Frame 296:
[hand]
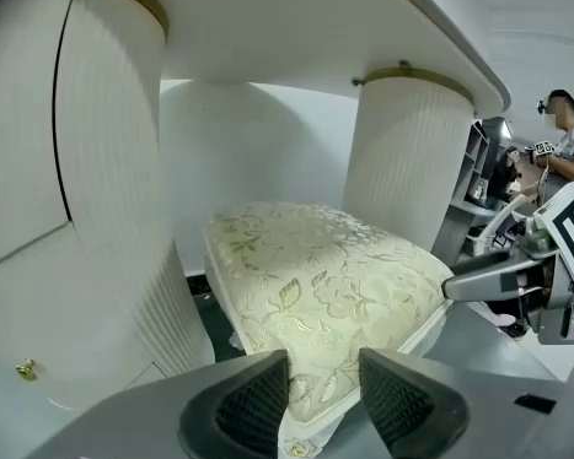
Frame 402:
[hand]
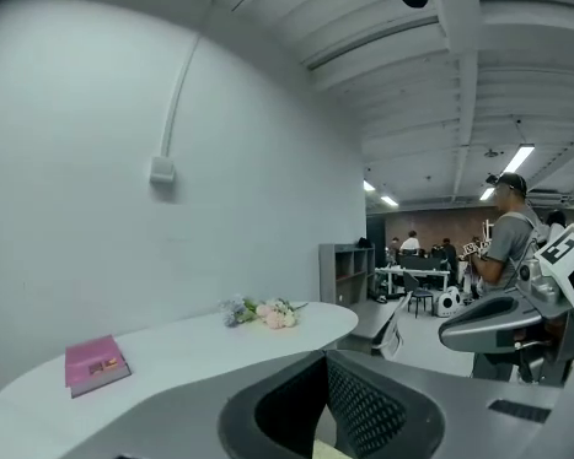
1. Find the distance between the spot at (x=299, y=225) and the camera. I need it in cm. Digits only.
119.2
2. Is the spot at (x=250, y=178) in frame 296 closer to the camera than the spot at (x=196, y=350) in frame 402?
no
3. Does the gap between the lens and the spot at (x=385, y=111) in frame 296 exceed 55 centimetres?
no
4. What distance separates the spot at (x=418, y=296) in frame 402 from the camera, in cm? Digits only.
260.5
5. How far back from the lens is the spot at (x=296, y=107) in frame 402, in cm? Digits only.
124.5
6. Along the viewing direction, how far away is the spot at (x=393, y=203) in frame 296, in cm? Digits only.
36.0
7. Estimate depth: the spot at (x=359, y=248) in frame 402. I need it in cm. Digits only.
155.7
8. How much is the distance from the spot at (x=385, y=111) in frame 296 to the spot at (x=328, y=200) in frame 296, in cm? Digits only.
50.2
